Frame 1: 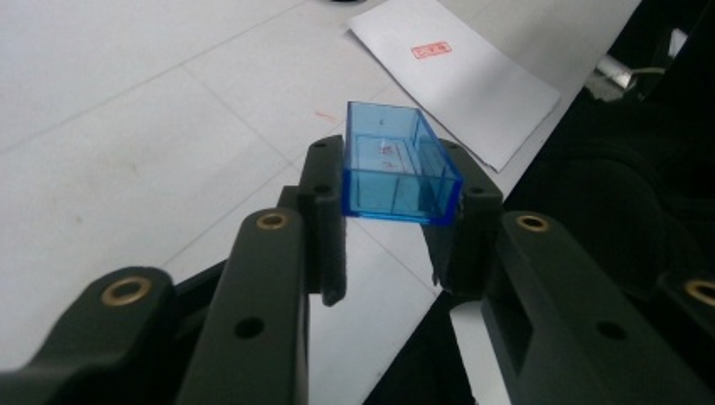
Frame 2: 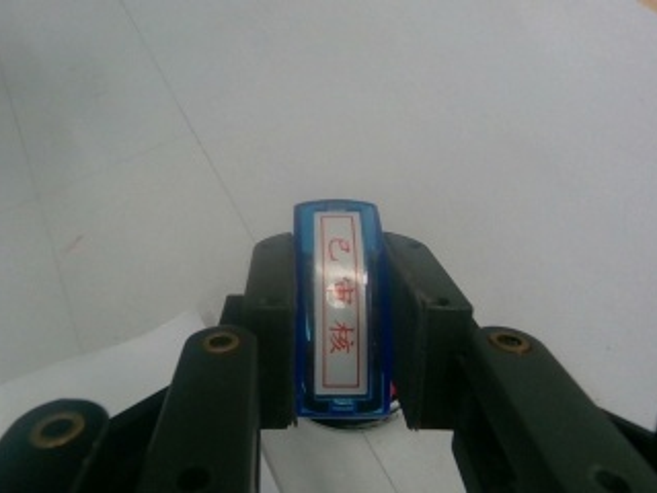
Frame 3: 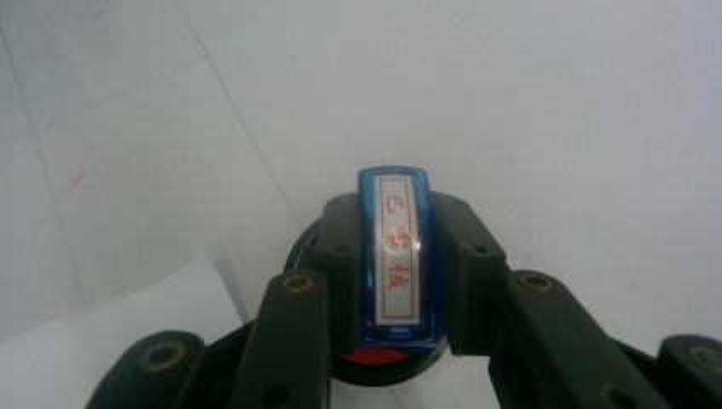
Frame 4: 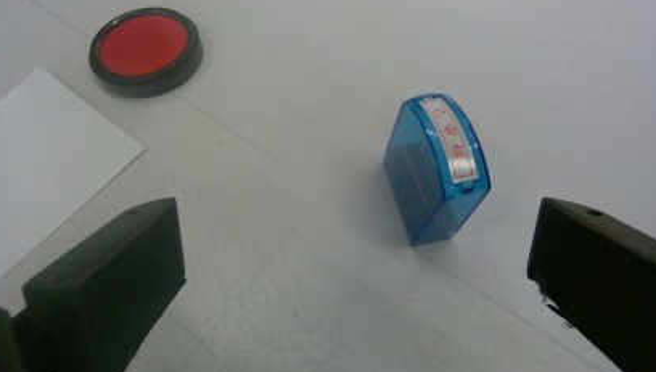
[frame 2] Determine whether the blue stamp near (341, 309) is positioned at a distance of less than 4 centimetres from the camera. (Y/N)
N.

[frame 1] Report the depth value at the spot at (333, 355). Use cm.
16.7 centimetres.

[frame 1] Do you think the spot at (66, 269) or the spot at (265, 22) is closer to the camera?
The spot at (66, 269).

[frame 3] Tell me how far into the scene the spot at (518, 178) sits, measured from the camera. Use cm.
17.2 centimetres.

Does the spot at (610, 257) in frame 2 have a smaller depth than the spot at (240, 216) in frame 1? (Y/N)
N.

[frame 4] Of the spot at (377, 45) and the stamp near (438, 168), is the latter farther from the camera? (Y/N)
N.

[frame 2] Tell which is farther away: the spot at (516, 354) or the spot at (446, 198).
The spot at (446, 198).

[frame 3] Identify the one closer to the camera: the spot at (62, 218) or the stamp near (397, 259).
The stamp near (397, 259).

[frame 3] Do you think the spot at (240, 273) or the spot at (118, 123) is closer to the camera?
The spot at (240, 273).

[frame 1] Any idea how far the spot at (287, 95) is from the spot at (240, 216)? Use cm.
8.6 centimetres.

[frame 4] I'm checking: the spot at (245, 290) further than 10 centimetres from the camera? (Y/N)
Y.

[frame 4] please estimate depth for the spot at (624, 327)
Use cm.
6.8 centimetres.

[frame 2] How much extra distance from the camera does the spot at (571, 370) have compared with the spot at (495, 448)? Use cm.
12.5 centimetres.

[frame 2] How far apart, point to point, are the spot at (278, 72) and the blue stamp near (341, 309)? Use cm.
23.0 centimetres.

